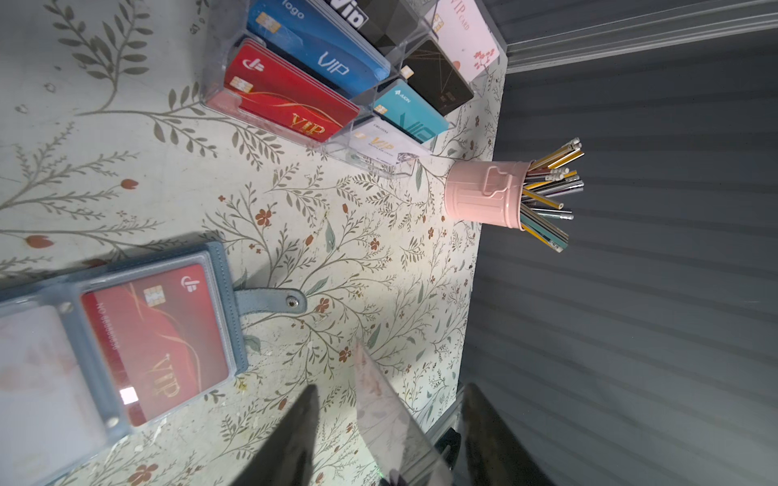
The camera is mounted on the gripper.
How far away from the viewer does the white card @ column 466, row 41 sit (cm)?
22.0 cm.
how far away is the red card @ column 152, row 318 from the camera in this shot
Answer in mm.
162 mm.
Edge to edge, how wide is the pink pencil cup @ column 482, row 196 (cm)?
11.2 cm.
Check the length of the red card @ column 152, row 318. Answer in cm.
8.5 cm.
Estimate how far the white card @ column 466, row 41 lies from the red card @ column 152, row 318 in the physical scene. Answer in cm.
28.7 cm.
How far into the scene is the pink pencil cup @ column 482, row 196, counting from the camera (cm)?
39.6 cm.
